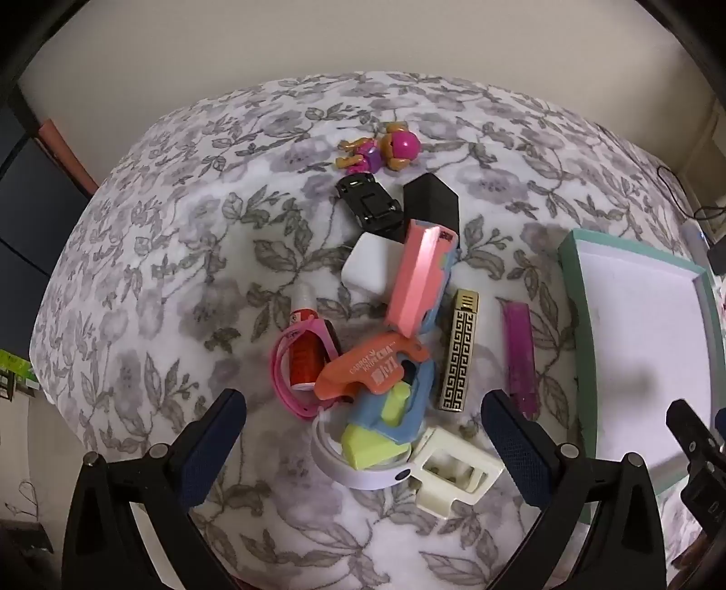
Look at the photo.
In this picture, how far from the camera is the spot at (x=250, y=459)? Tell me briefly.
Around 17.1cm.
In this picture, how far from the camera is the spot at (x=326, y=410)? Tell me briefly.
Around 15.0cm.
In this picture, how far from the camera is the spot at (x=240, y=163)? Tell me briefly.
Around 29.4cm.
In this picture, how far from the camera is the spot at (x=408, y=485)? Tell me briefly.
Around 15.6cm.
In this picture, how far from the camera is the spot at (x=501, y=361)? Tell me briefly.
Around 18.0cm.
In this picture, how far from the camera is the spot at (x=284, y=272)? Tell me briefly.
Around 22.3cm.
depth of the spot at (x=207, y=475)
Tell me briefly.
6.6cm or so.
